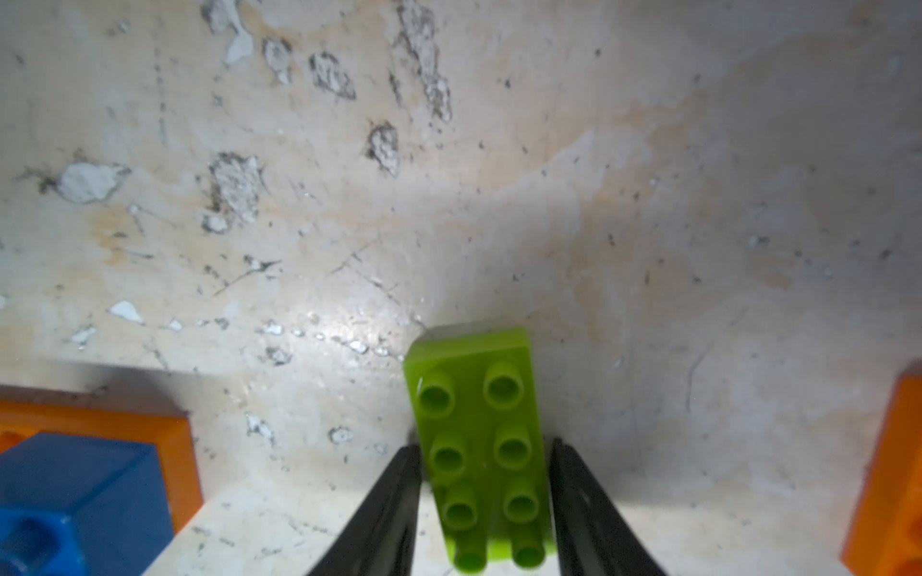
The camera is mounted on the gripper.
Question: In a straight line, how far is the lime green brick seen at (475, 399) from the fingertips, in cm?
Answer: Around 3.1 cm to the lime green brick seen at (475, 399).

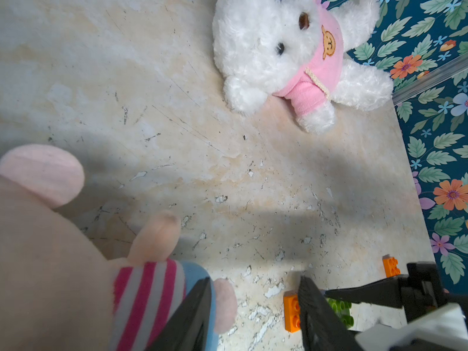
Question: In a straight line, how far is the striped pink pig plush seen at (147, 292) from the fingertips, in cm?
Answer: Around 6.0 cm to the striped pink pig plush seen at (147, 292).

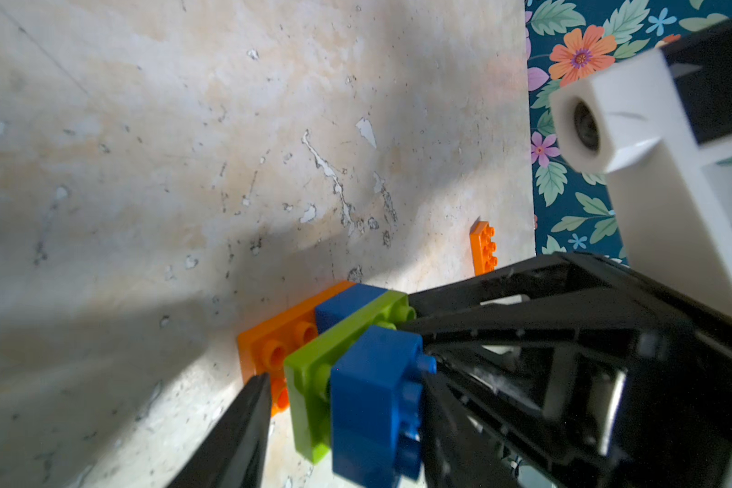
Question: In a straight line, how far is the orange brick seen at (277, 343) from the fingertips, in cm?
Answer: Around 3.3 cm to the orange brick seen at (277, 343).

